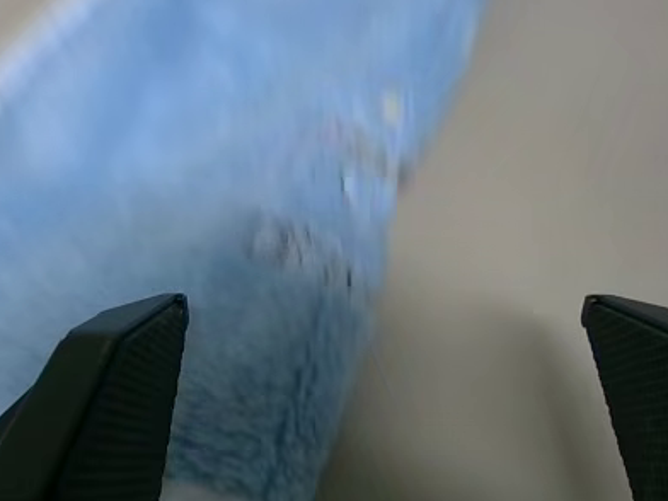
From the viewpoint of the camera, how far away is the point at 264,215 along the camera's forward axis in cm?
13.1

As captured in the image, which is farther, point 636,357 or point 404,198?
point 404,198

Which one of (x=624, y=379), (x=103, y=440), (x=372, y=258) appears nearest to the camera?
(x=103, y=440)

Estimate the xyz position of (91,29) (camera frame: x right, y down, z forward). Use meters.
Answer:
(-0.062, -0.056, 0.169)

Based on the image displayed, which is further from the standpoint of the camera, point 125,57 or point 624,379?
point 125,57

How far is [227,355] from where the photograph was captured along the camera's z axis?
0.353ft

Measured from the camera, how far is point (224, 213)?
0.132 metres

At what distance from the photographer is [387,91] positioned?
16.2 cm

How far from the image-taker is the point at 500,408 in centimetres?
11.6

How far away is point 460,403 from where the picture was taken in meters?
0.117

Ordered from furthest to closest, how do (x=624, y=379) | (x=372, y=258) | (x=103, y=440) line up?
(x=372, y=258) → (x=624, y=379) → (x=103, y=440)

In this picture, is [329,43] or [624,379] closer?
[624,379]

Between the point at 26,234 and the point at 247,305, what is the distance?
47mm

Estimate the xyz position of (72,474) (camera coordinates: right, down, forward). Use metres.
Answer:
(-0.024, 0.021, 0.062)

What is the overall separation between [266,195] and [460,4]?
0.293 ft

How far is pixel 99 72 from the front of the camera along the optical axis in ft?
0.516

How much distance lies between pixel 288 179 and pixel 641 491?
84 millimetres

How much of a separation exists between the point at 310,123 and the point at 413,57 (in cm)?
4.2

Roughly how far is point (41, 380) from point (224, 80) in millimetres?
100

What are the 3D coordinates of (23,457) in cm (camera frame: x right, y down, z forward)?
(-2.9, 1.9, 6.1)

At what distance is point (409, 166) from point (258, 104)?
0.038 metres

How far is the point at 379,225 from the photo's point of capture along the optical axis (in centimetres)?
14.0

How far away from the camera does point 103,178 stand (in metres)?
0.137
